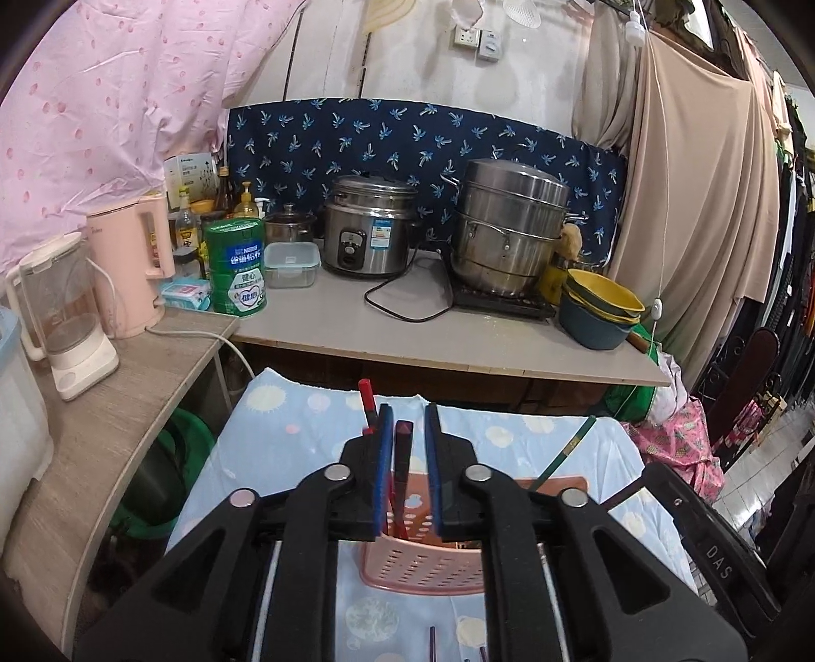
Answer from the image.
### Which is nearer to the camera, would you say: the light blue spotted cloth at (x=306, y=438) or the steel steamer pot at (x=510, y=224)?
For the light blue spotted cloth at (x=306, y=438) versus the steel steamer pot at (x=510, y=224), closer to the camera is the light blue spotted cloth.

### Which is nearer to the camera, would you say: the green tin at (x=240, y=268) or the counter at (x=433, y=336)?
For the green tin at (x=240, y=268) versus the counter at (x=433, y=336), closer to the camera is the green tin.

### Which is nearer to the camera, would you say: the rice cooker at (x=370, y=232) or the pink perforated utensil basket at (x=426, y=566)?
For the rice cooker at (x=370, y=232) versus the pink perforated utensil basket at (x=426, y=566), closer to the camera is the pink perforated utensil basket.

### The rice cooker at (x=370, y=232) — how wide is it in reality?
In reality, the rice cooker at (x=370, y=232) is 22.5 cm wide.

